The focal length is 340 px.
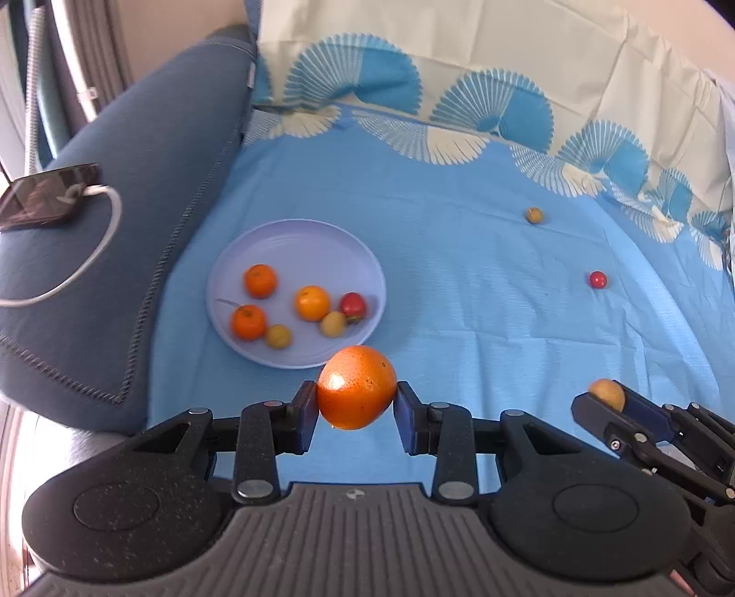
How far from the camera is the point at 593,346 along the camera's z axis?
15.92 inches

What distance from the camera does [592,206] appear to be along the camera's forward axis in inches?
21.45

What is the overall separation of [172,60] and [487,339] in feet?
2.274

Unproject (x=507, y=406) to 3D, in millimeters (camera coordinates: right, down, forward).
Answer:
(169, 112, 351)

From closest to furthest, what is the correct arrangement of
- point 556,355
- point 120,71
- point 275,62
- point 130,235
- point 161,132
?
point 130,235, point 161,132, point 556,355, point 275,62, point 120,71

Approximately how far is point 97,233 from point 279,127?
0.424m

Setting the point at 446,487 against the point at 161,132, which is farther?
the point at 161,132

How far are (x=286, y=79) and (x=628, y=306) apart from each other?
73.6cm

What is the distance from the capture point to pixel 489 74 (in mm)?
507

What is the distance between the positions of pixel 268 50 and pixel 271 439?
661 mm

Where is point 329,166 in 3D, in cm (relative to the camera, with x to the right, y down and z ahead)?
(-4.7, -22.9, 52.1)

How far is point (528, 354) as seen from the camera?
1.273 feet

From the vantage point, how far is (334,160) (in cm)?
53.1

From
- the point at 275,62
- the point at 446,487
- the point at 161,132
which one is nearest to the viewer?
the point at 446,487

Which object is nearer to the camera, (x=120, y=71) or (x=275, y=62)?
(x=275, y=62)

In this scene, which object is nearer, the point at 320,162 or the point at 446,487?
the point at 446,487

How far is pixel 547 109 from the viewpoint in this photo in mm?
541

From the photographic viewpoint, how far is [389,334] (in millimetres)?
386

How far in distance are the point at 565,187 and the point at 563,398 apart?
1.469 feet

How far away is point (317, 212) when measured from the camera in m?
0.466

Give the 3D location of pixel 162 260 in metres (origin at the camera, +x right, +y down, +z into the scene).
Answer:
(-0.231, -0.056, 0.353)

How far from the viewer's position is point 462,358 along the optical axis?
0.377 m

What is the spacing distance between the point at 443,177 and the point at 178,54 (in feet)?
1.849
